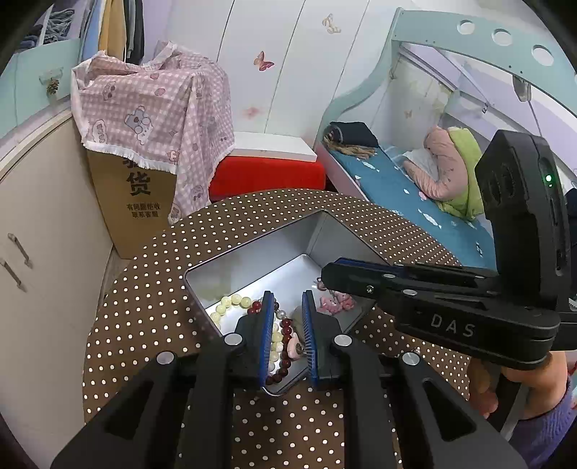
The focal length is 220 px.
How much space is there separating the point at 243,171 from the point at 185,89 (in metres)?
0.690

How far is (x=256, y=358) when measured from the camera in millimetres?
73

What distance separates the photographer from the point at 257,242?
16.5 cm

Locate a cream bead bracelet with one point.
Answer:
(231, 301)

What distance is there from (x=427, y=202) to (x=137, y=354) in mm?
1505

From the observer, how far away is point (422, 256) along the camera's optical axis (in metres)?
0.314

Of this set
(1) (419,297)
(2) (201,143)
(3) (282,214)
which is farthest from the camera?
(2) (201,143)

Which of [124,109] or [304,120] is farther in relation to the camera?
[304,120]

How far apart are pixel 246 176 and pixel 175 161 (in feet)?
2.067

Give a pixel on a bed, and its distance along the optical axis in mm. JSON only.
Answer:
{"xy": [415, 202], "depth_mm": 1139}

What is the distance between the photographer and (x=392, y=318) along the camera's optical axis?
22.1cm

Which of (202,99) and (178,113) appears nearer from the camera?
(178,113)

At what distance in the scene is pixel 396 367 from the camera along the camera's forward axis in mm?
65

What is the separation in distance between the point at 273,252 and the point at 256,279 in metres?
0.036

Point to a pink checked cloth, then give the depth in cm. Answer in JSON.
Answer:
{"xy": [152, 108], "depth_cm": 47.5}

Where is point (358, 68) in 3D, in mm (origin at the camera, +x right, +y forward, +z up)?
(470, 1130, 1189)

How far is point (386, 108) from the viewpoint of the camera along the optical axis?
1.395 m

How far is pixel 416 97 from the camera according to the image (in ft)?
4.357

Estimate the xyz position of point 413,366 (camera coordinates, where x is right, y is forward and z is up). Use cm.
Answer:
(4.3, 6.0, -4.3)

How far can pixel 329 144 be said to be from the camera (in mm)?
1359

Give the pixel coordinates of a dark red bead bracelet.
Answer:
[285, 357]

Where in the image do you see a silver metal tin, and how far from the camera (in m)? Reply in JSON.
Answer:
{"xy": [252, 263], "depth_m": 0.184}

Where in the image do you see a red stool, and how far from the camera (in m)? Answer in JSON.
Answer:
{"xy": [267, 175], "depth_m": 1.228}
